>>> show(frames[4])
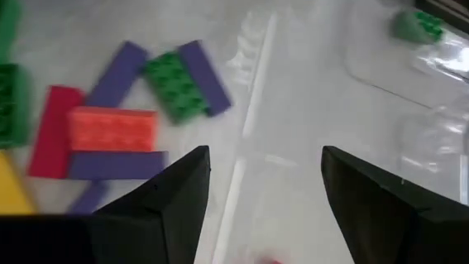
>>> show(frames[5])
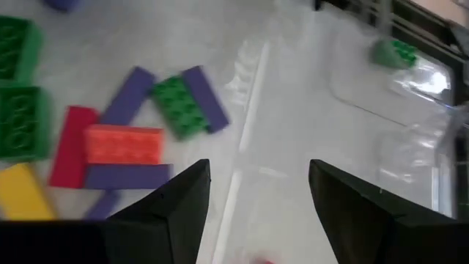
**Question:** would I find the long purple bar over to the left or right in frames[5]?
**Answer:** left

